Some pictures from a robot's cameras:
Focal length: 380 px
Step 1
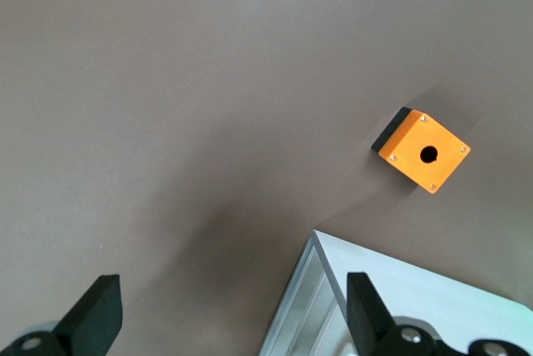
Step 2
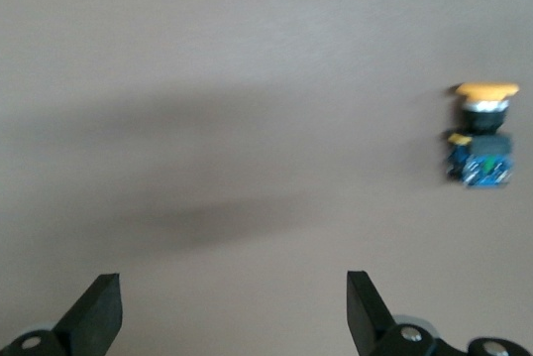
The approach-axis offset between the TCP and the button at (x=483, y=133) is 13.6 centimeters.
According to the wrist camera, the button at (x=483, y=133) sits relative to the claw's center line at 4.9 centimeters up.
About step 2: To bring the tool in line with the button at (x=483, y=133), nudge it right.
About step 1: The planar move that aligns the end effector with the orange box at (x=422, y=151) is 21.4 centimeters right and 1.0 centimeters up.
